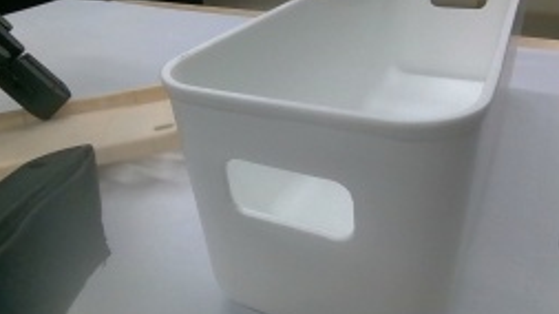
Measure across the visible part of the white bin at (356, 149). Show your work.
Physical span ≈ 9.0 cm
Edge pixels: (162, 75), (474, 158)
Span in pixels = √((474 - 162)² + (158 - 75)²) = 323 px
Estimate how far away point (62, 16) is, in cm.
62.6
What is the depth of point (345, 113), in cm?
11.4
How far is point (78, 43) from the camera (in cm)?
52.3
